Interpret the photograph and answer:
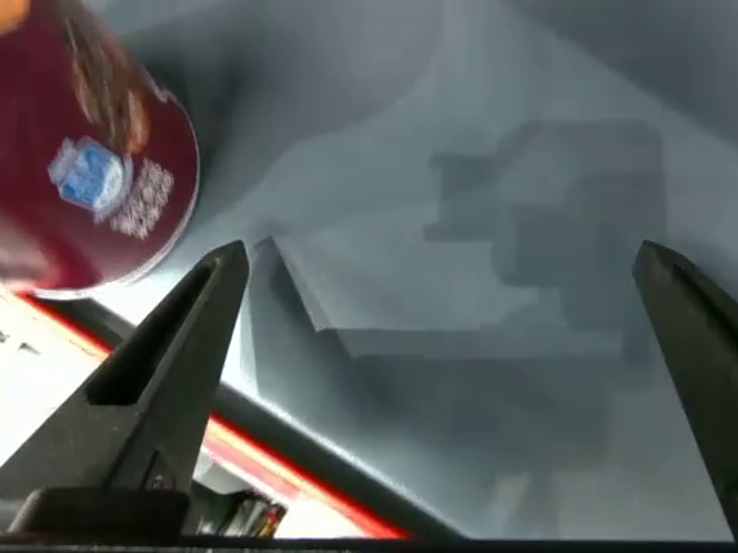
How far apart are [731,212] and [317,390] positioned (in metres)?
0.13

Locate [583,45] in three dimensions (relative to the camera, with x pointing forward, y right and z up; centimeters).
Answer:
(15.2, 6.6, 7.1)

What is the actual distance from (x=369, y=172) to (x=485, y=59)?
5.0cm

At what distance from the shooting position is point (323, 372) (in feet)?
0.46

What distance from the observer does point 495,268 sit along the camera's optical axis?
144 millimetres

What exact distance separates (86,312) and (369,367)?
0.268 feet

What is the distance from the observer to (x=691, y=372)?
3.89 inches

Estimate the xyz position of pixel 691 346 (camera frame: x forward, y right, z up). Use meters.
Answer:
(0.099, 0.065, -0.014)

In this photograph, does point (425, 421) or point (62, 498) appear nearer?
point (62, 498)

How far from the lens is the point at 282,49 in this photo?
15.1cm

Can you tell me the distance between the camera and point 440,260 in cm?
14.4

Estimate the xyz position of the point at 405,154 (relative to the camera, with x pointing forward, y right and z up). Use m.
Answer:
(0.147, 0.011, 0.035)

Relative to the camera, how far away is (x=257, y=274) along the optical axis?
0.14 metres

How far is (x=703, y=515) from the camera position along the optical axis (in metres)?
0.14

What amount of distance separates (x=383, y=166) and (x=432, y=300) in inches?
1.62

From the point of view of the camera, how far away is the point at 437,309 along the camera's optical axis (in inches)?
5.58

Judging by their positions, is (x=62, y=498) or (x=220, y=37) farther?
(x=220, y=37)

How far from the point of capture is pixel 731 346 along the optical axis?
87 millimetres

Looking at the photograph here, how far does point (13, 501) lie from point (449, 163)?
0.12 m

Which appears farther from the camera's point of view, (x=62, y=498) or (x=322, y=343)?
(x=322, y=343)

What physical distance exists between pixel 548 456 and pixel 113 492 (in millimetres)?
110
